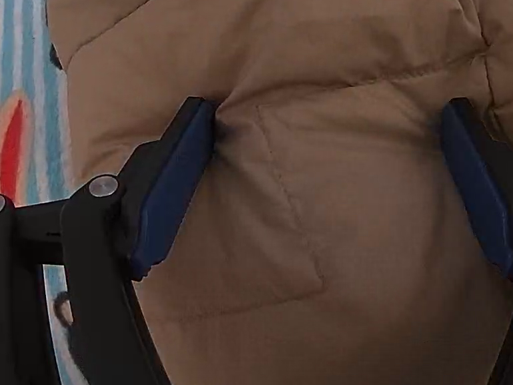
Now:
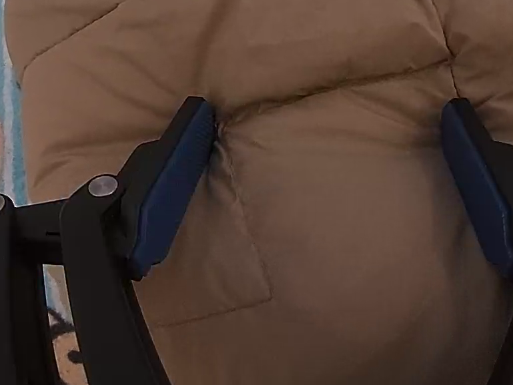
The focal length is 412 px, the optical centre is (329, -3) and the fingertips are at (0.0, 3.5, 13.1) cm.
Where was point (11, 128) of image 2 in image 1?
[42, 106]
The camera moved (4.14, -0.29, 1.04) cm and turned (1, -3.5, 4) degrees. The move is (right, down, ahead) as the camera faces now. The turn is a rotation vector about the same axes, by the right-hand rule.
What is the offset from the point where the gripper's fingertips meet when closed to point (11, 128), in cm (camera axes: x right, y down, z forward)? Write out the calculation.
Same point in image 1: (42, 106)
Lens distortion: too large to triangulate
Depth by eye ≈ 16.8 cm
Right of the camera ≈ -17.5 cm
Down from the camera ≈ 7.2 cm
Offset = (right, down, depth) − fingertips = (-17.5, 7.2, 16.8) − (0.0, 3.5, 13.1) = (-17.5, 3.7, 3.7) cm
Between the fingers? no
